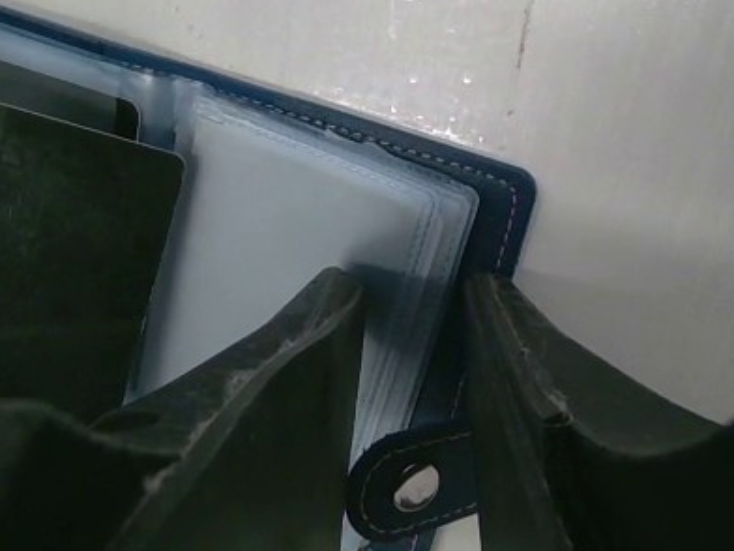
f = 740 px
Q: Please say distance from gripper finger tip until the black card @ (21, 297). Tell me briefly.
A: 3.5 in.
